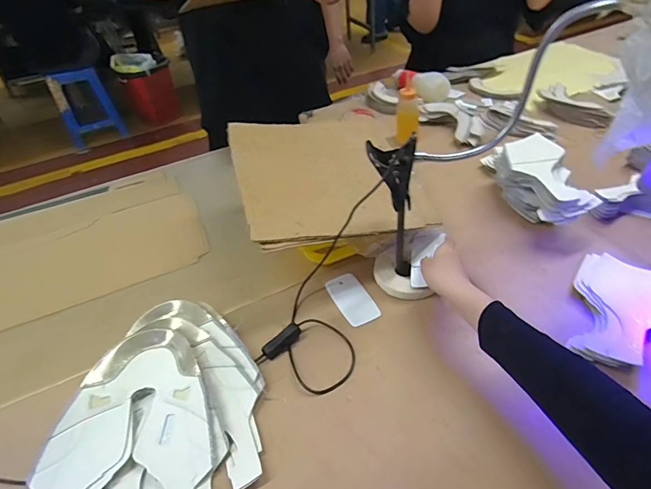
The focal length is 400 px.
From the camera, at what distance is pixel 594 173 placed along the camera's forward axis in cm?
79.6

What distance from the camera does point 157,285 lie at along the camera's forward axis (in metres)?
0.707

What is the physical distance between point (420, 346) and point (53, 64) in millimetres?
2508

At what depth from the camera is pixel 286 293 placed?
63.2 cm

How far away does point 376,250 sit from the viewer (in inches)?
25.27

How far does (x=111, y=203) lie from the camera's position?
0.905 meters

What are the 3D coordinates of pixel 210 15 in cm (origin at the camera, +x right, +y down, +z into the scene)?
(-27.6, -55.3, 102.7)

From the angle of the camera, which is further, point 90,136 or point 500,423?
point 90,136

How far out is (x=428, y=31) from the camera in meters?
1.187

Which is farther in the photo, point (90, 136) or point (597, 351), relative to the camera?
point (90, 136)

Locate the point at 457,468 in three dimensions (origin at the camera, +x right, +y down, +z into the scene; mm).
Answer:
(149, 253, 439)

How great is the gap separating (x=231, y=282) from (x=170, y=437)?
262 mm

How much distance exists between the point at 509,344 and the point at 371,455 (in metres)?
0.202

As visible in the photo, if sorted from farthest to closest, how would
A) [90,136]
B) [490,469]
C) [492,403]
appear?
1. [90,136]
2. [492,403]
3. [490,469]

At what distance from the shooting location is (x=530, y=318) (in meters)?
0.531

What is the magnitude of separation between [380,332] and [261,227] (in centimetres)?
22.4

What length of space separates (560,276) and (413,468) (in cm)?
34.1

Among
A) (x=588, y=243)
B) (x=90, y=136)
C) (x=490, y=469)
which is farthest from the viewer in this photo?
(x=90, y=136)

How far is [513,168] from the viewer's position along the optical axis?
25.31 inches

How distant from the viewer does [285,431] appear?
0.486 m

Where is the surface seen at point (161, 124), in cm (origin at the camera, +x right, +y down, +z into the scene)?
(-93.3, -68.2, 242.8)

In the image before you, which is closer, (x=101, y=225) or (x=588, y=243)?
(x=588, y=243)

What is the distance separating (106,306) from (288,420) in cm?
38.8
